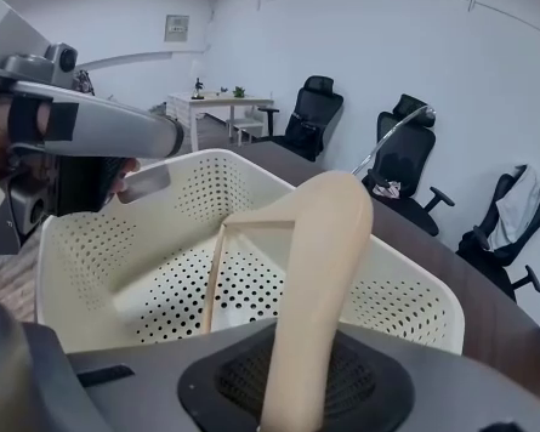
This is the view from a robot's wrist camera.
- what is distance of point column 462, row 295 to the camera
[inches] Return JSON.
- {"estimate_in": 9.6}
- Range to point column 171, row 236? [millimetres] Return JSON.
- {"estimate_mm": 287}
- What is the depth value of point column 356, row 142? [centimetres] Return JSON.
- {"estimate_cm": 162.3}
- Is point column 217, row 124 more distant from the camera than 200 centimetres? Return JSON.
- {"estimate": true}
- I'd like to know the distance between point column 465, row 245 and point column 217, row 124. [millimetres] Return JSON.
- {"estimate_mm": 4263}
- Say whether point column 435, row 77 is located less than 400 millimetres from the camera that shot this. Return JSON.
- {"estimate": false}
